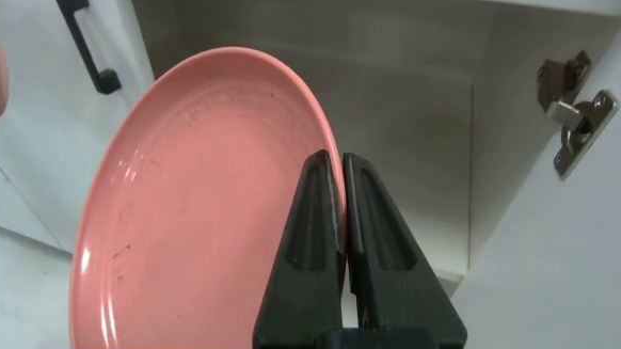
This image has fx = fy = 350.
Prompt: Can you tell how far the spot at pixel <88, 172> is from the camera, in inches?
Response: Somewhere near 20.1 in.

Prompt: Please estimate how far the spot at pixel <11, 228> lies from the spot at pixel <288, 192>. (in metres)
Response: Close to 0.951 m.

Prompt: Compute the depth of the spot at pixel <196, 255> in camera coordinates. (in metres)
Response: 0.181 m or so.

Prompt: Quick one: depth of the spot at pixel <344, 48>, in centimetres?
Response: Close to 79.4 cm.

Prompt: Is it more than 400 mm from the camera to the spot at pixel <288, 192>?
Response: no

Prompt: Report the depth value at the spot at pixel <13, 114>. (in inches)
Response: It's about 18.6 in away.

